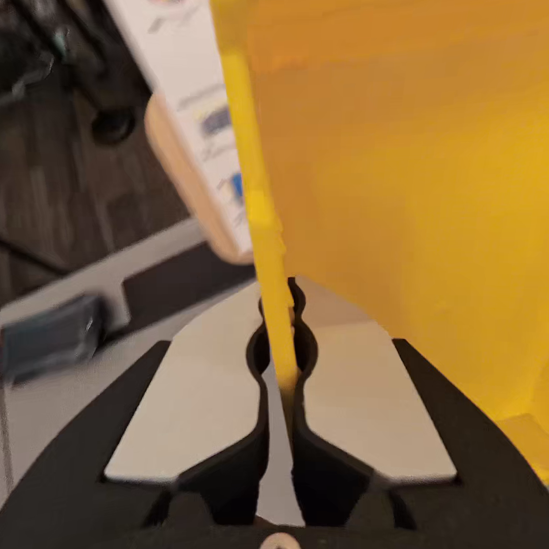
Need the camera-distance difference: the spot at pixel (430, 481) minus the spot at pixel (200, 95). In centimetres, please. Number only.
-34.7
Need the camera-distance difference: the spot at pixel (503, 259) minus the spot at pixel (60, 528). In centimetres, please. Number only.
14.1
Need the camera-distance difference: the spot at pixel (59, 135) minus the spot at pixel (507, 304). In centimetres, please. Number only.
183.0
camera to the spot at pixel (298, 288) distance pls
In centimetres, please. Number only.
11.6
